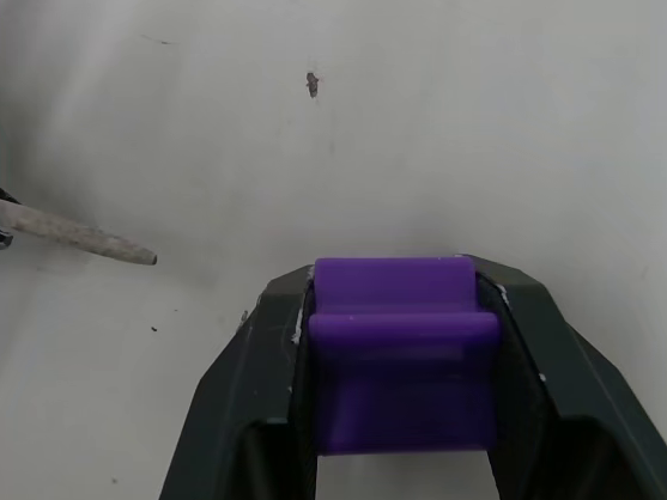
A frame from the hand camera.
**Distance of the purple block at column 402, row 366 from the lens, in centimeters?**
Around 7.3 cm.

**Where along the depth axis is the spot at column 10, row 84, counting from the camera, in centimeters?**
Around 13.6 cm.

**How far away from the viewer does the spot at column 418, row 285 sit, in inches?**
Around 3.1 in.

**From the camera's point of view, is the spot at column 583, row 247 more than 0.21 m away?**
No.

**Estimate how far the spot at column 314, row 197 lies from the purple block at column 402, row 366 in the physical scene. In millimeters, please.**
Around 49 mm.

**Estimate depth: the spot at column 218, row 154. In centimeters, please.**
Around 11.7 cm.

